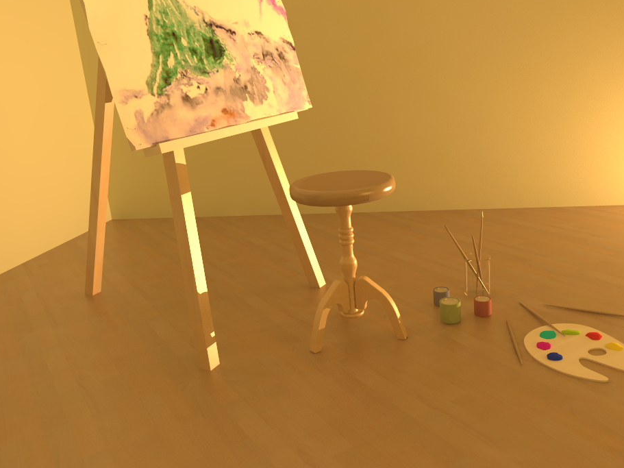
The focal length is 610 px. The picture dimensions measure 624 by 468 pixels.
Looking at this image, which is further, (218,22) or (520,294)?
(520,294)

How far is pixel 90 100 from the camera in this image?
13.1 feet

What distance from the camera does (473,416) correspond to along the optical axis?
1595 mm

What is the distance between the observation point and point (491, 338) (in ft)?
6.56

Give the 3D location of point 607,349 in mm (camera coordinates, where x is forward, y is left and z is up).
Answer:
(1849, -903, -353)

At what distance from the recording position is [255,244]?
10.8 feet

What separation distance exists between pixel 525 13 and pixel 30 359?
286cm

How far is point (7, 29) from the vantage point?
3297 millimetres

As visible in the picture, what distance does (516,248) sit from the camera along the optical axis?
2.83 meters

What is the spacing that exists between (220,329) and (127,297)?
25.1 inches

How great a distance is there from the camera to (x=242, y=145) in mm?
3811

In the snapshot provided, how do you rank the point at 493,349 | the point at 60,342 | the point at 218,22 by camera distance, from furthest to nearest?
the point at 60,342 → the point at 218,22 → the point at 493,349

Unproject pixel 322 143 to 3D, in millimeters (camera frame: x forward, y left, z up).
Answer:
(3678, -66, 548)

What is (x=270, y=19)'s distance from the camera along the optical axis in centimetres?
243

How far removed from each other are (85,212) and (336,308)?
2.25 m

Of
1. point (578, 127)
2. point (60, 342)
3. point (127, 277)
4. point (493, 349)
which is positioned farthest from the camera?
point (578, 127)

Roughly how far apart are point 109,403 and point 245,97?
3.73 feet

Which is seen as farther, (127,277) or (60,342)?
(127,277)

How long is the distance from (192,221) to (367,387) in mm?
766

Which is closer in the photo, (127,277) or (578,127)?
(127,277)

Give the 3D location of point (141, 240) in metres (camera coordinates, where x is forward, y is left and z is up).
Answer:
(3.61, 1.01, -0.04)

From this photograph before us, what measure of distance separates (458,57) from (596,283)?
156cm

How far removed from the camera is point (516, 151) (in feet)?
11.2
